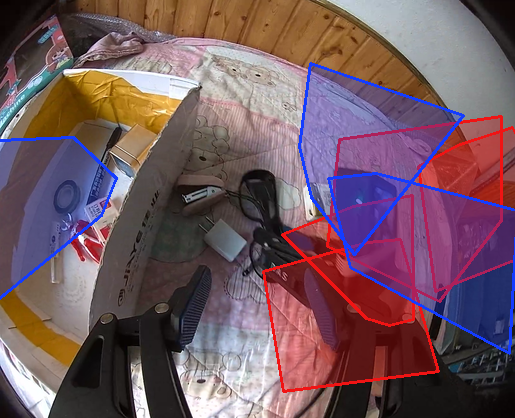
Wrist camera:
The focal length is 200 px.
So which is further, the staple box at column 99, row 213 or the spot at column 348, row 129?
The spot at column 348, row 129
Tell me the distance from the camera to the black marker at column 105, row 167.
20.2 cm
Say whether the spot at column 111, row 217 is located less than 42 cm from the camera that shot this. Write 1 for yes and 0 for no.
1
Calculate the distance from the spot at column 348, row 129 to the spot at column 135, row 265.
48.5 cm
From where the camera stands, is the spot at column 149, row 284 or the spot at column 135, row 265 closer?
The spot at column 135, row 265
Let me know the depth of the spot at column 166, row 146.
14.2 cm
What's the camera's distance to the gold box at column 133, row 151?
18.6 cm
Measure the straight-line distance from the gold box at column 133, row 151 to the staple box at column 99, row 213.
8.3 cm
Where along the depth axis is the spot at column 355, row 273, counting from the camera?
11.3 cm
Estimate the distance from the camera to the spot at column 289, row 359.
21.6 cm
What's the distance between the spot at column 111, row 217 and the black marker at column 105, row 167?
8.0 cm
